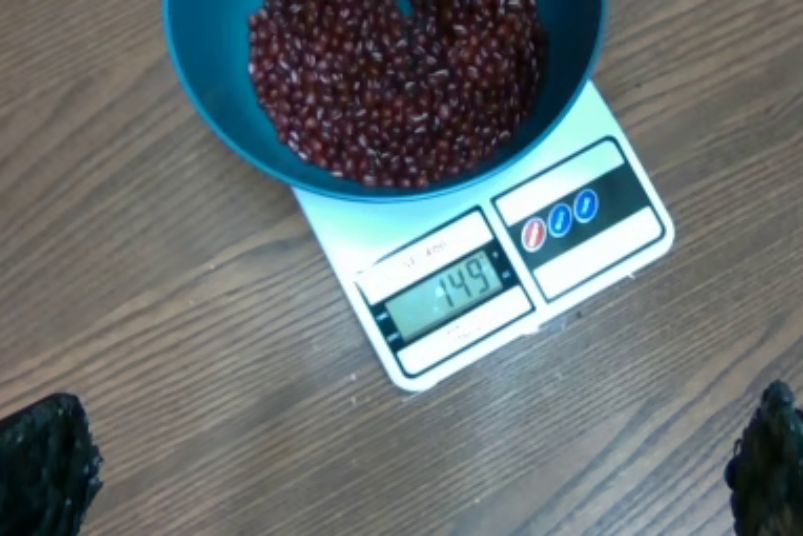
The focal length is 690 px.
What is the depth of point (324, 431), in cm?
32.1
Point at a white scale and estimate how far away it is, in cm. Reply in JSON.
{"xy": [469, 263], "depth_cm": 32.1}
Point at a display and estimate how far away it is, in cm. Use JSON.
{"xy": [440, 297], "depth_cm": 31.8}
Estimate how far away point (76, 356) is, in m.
0.328
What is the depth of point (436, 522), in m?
0.313
